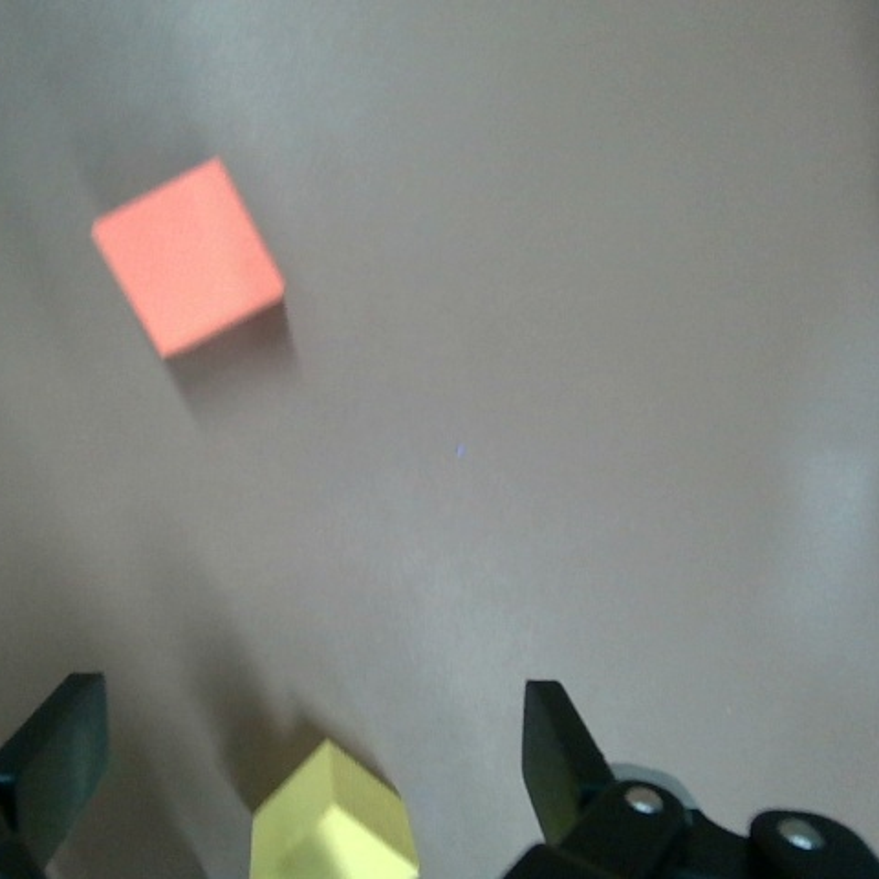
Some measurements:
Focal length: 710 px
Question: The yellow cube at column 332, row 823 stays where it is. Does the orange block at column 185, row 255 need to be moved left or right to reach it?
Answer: right

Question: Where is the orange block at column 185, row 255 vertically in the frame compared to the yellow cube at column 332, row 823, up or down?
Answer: up

